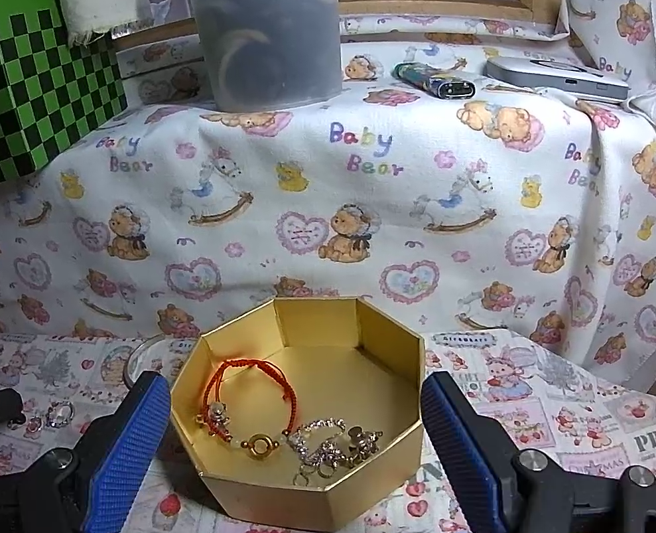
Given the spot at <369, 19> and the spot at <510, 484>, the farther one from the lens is the spot at <369, 19>.
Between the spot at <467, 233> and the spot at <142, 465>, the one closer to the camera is the spot at <142, 465>.
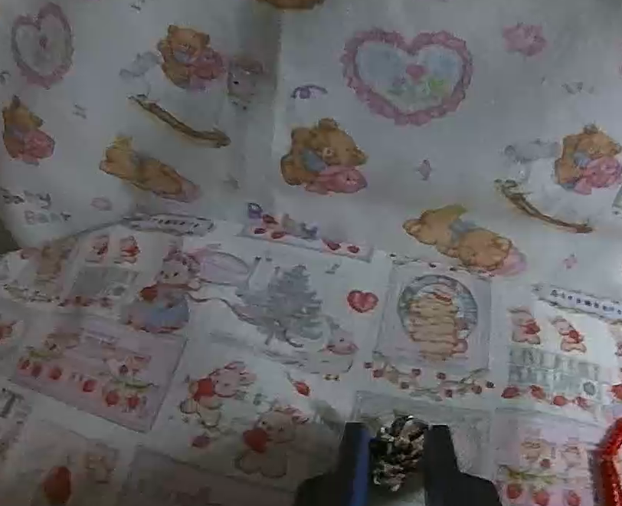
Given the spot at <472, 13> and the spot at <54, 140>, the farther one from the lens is the spot at <54, 140>.
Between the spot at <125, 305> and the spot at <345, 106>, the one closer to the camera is the spot at <345, 106>.
